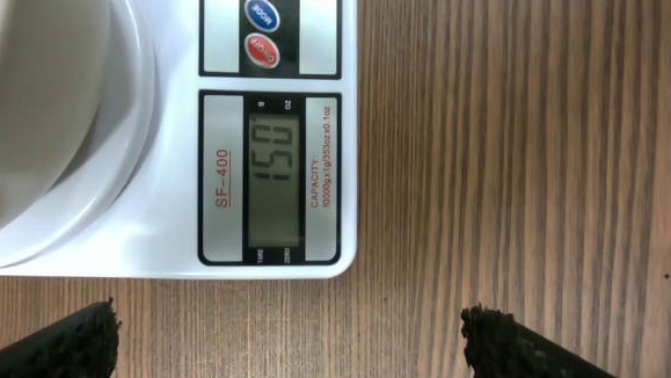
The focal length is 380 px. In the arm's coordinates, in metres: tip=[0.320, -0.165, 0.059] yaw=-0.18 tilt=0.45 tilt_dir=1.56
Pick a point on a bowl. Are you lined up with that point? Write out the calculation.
Bowl: pixel (28, 109)
Going straight down, the gripper lands at: (310, 276)
Error right in the picture ≈ -0.054 m
Error up in the picture ≈ 0.051 m
Picture right, in the arm's axes = (cos(yaw), sin(yaw)) = (cos(-0.18), sin(-0.18)) = (0.984, -0.179)
Picture up, in the arm's axes = (-sin(yaw), cos(yaw)) = (0.179, 0.984)
Move = error right × picture right + error up × picture up = -0.054 × (0.984, -0.179) + 0.051 × (0.179, 0.984) = (-0.044, 0.060) m
New position = tip + move = (0.320, -0.165) + (-0.044, 0.060) = (0.276, -0.105) m
Distance to move = √((-0.044)² + 0.060²) = 0.074 m
Lined up (within 0.02 m)? 0.074 ≥ 0.02, so no
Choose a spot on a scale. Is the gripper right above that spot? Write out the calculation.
Scale: pixel (203, 191)
Going straight down, the gripper lands at: (310, 276)
Error right in the picture ≈ -0.042 m
Error up in the picture ≈ 0.033 m
Picture right, in the arm's axes = (cos(yaw), sin(yaw)) = (cos(-0.18), sin(-0.18)) = (0.984, -0.179)
Picture up, in the arm's axes = (-sin(yaw), cos(yaw)) = (0.179, 0.984)
Move = error right × picture right + error up × picture up = -0.042 × (0.984, -0.179) + 0.033 × (0.179, 0.984) = (-0.035, 0.040) m
New position = tip + move = (0.320, -0.165) + (-0.035, 0.040) = (0.285, -0.125) m
Distance to move = √((-0.035)² + 0.040²) = 0.053 m
Lined up (within 0.02 m)? 0.053 ≥ 0.02, so no
